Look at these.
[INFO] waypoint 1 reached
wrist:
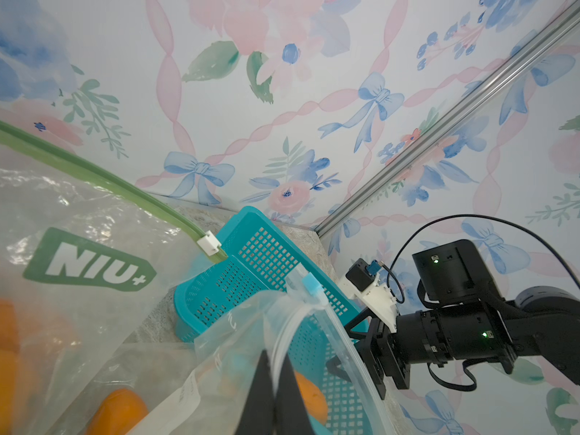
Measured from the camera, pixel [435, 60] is 0.523 m away.
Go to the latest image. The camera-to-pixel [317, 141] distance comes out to 0.564 m.
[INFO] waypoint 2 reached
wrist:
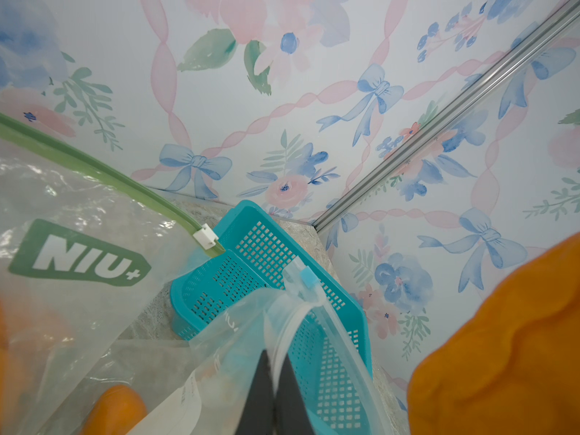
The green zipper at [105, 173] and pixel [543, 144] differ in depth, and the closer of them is the green zipper at [105, 173].
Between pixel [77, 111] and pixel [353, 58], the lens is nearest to pixel [77, 111].
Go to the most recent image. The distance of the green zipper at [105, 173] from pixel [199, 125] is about 0.331 m.
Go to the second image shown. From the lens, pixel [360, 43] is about 0.434 m away.
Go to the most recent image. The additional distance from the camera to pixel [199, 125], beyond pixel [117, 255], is 0.285 m.
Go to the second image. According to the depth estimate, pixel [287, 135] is 0.524 m from the camera.
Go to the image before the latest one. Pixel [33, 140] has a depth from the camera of 0.107 m.
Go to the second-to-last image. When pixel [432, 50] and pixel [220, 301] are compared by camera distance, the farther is pixel [432, 50].
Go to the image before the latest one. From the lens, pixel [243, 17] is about 0.330 m away.
